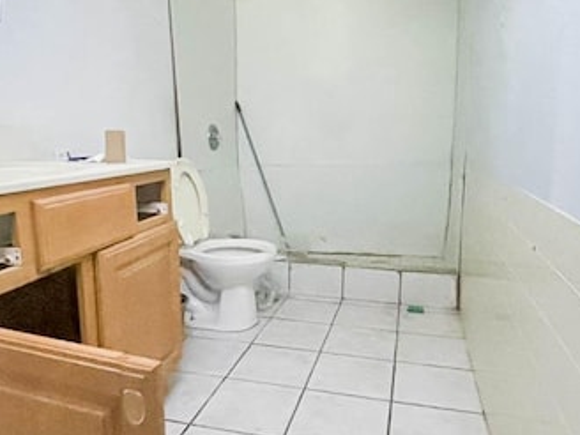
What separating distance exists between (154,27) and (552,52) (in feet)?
5.96

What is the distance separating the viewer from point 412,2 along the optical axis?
2.86 meters

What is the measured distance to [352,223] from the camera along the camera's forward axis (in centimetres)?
312

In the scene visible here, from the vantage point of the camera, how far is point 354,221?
10.2 feet

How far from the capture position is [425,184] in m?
2.99

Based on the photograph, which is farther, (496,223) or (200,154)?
(200,154)

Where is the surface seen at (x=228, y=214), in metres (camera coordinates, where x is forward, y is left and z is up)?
(3.04, 0.38, 0.01)

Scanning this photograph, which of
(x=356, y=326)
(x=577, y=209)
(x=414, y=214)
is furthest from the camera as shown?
(x=414, y=214)

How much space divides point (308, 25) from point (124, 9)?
4.21ft

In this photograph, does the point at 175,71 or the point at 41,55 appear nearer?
the point at 41,55

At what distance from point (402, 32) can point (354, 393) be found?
2.10 meters

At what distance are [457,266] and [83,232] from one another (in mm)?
1985

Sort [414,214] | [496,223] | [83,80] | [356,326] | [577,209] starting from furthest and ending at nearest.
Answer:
1. [414,214]
2. [356,326]
3. [83,80]
4. [496,223]
5. [577,209]

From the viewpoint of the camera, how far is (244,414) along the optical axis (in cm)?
160

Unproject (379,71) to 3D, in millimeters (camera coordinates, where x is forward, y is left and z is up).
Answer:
(2947, -529, 866)

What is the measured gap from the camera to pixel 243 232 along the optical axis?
3.26 meters

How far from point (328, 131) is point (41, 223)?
223 cm

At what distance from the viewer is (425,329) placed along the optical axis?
7.61ft

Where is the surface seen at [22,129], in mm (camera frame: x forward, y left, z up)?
(1569, 863, 281)

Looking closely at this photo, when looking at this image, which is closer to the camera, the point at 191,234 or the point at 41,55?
the point at 41,55

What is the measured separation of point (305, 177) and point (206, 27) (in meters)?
1.06

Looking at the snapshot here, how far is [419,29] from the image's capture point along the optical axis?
9.39 ft

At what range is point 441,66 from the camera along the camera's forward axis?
2.87 metres
